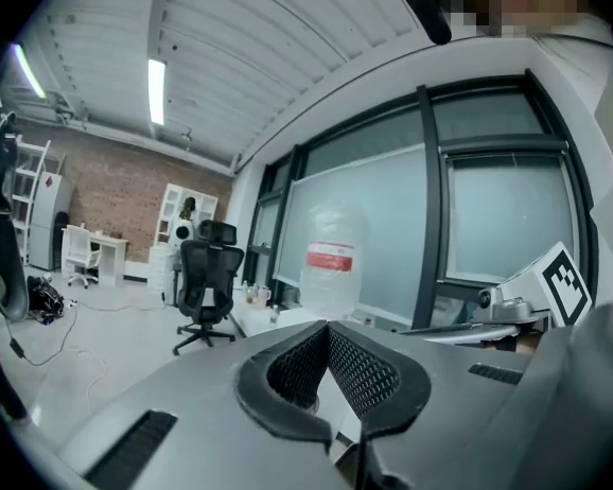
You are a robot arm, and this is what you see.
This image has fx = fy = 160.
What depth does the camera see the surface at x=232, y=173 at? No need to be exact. 328 cm
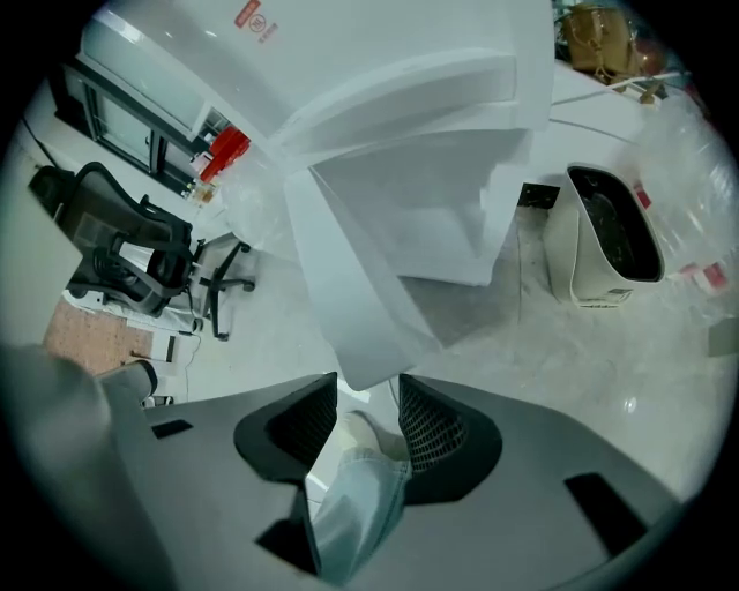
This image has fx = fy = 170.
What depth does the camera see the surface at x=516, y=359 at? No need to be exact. 33 cm
